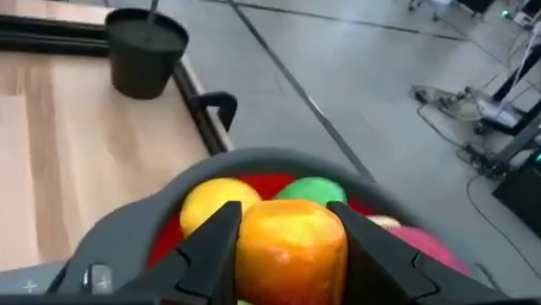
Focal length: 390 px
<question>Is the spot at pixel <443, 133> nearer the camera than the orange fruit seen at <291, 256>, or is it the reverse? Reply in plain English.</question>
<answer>Between the spot at pixel <443, 133> and the orange fruit seen at <291, 256>, the one closer to the camera is the orange fruit seen at <291, 256>.</answer>
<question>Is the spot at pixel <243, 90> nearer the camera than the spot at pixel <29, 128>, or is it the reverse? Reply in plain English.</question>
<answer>Between the spot at pixel <243, 90> and the spot at pixel <29, 128>, the one closer to the camera is the spot at pixel <29, 128>.</answer>
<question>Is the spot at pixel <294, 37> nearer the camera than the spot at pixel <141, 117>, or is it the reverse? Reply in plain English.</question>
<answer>Between the spot at pixel <294, 37> and the spot at pixel <141, 117>, the one closer to the camera is the spot at pixel <141, 117>.</answer>
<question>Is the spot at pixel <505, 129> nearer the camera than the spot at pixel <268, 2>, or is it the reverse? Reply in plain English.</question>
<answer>Between the spot at pixel <505, 129> and the spot at pixel <268, 2>, the one closer to the camera is the spot at pixel <505, 129>.</answer>
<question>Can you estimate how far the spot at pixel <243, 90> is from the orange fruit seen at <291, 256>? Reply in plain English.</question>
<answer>The real-world distance between the orange fruit seen at <291, 256> and the spot at pixel <243, 90> is approximately 2.34 meters.</answer>
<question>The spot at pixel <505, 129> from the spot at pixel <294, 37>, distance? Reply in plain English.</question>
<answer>The distance from the spot at pixel <505, 129> to the spot at pixel <294, 37> is 1.81 meters.</answer>
